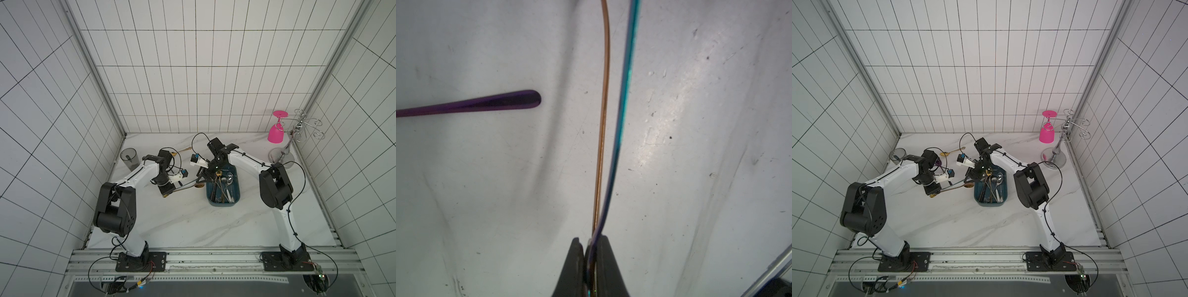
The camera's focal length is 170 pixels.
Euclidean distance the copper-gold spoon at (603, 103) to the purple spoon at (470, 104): 9.3 centimeters
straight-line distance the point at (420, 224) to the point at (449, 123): 8.7 centimeters
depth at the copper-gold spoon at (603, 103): 12.3 centimeters
